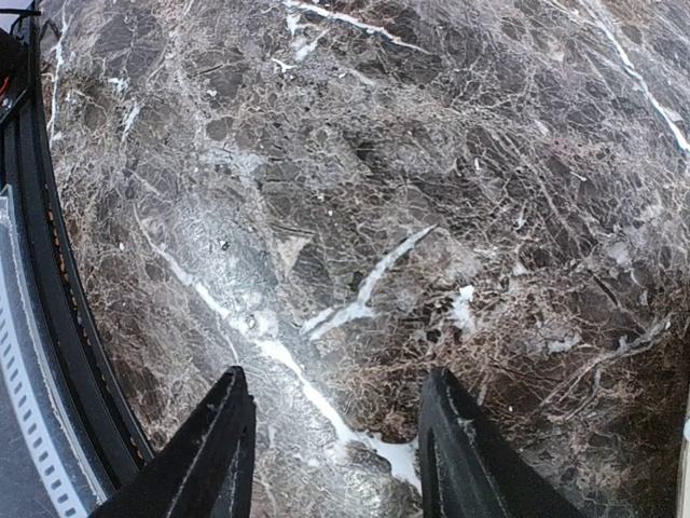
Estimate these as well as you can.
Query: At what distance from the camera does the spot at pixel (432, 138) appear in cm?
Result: Roughly 16.1 cm.
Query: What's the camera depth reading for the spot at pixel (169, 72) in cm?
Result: Roughly 21.0 cm.
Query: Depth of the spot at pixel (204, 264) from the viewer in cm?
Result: Roughly 17.5 cm.
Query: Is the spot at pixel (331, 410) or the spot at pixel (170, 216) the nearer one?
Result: The spot at pixel (331, 410).
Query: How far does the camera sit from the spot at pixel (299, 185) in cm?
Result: Roughly 17.1 cm.
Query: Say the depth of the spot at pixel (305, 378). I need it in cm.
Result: Roughly 15.4 cm.
